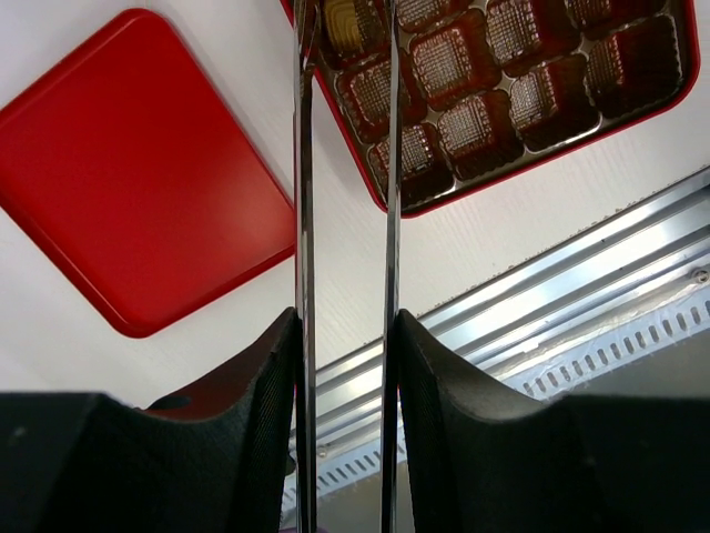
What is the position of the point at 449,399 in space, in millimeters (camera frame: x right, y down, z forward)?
(16, 23, 76)

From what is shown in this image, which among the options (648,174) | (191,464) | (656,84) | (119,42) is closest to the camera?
(191,464)

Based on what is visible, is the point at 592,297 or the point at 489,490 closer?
the point at 489,490

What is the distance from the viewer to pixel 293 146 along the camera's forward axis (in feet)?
0.98

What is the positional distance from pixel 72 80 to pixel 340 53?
0.18 meters

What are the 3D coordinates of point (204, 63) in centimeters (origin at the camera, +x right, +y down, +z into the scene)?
(-9.8, -13.3, 28.0)

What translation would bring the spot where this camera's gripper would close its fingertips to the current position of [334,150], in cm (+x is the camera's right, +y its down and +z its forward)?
(-1.2, -10.0, 15.1)

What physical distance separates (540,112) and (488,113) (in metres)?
0.04

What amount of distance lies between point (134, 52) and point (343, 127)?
0.15m

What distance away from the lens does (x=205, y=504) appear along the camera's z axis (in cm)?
6.0

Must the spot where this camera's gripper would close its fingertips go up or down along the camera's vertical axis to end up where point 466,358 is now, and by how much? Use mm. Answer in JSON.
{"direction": "down", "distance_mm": 58}

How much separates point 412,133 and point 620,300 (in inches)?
8.44

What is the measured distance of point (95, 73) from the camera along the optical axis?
11.09 inches

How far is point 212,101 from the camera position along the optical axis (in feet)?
0.94

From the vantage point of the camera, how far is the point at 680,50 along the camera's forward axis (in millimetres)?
224

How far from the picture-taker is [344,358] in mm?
375

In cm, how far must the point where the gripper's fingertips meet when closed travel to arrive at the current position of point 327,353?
23.0

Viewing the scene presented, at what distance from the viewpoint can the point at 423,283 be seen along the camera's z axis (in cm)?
34.2

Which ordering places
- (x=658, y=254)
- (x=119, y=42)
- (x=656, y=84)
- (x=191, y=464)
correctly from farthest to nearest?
(x=658, y=254) → (x=119, y=42) → (x=656, y=84) → (x=191, y=464)

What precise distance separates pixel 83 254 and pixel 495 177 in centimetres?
31.0

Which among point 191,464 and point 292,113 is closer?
point 191,464

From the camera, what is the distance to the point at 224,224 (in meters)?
0.32

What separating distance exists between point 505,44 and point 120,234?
0.30 meters

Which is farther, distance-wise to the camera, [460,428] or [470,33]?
[470,33]

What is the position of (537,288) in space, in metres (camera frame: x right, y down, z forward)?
(0.143, 0.015, 0.341)

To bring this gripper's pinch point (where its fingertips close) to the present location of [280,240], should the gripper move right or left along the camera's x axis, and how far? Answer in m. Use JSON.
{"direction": "left", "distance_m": 0.054}

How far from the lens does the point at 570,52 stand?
0.23 m
